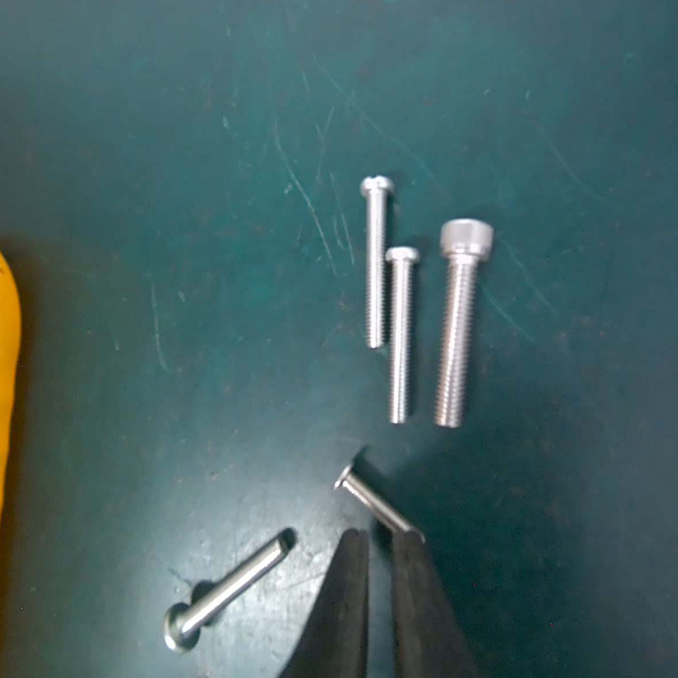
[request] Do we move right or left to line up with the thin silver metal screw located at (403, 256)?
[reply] right
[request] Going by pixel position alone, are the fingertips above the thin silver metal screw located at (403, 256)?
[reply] no
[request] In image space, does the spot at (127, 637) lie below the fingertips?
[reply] yes
